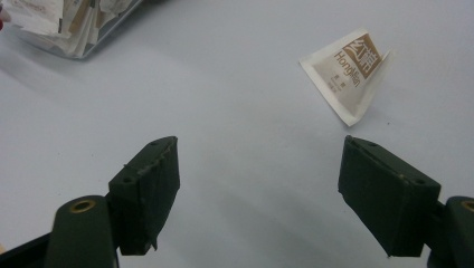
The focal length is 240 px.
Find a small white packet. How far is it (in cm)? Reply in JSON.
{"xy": [344, 68], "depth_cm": 16.4}
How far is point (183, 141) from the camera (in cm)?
15.0
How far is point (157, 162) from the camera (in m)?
0.076
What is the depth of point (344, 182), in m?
0.092
